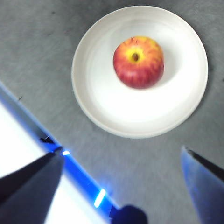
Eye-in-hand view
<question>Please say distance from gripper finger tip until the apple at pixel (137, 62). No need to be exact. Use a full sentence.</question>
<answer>The distance from the fingertips to the apple at pixel (137, 62) is 162mm.</answer>
